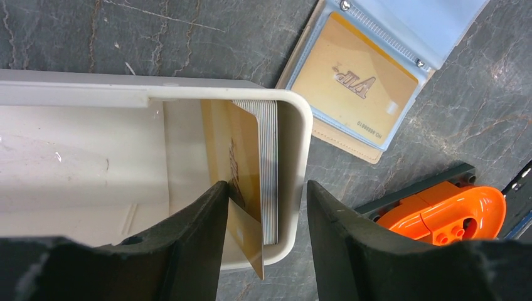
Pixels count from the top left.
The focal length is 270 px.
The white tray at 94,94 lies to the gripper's left.
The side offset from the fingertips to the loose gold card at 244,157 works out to 1.0 cm left.
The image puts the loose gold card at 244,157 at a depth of 12.5 cm.
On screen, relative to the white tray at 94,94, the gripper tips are lower.
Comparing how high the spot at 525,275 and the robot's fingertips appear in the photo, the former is lower.
